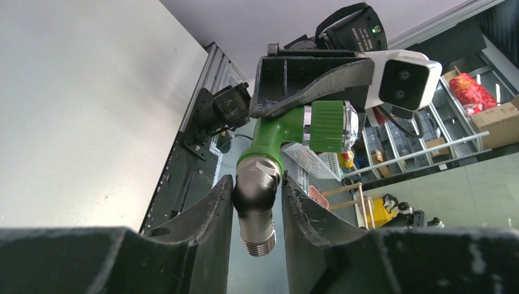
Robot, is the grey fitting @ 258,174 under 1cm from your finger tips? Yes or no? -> No
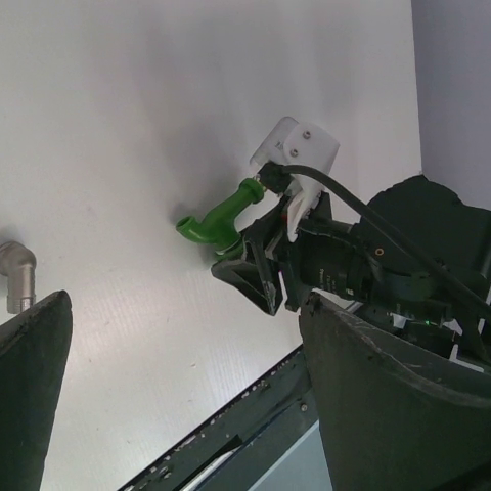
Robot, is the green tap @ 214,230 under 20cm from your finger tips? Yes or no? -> No
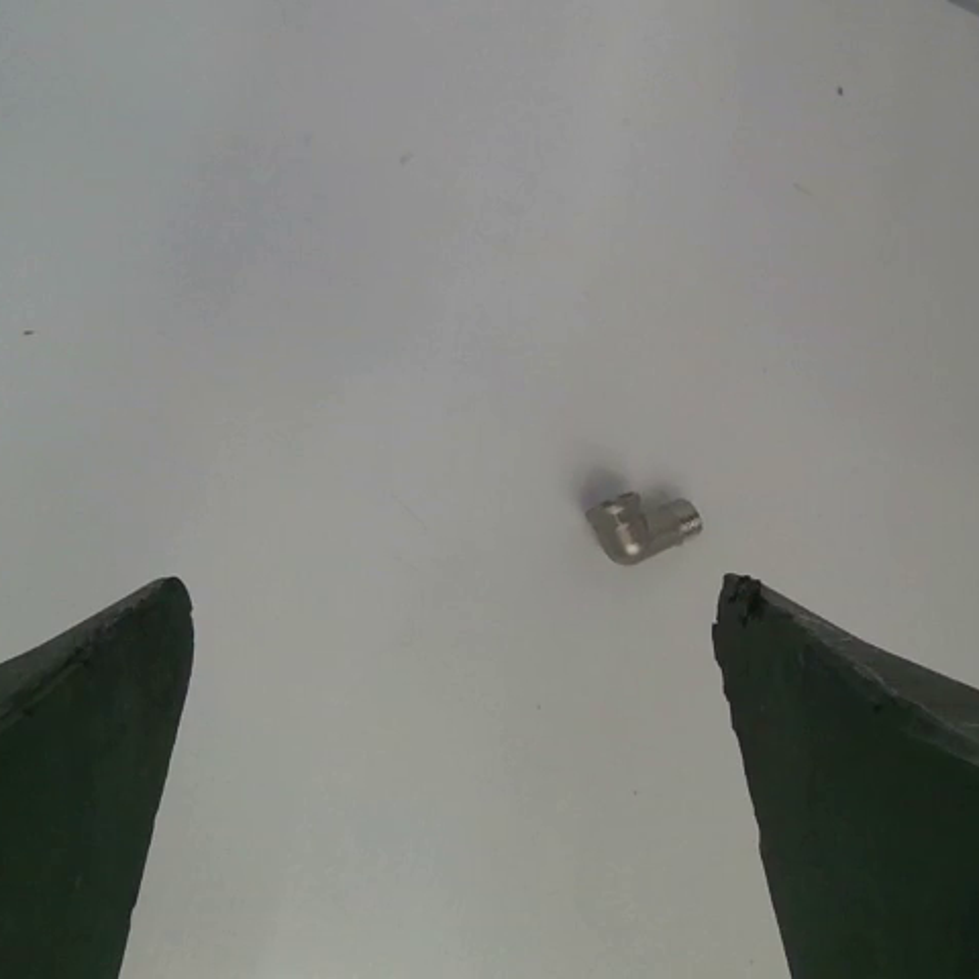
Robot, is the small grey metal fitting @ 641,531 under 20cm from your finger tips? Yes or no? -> No
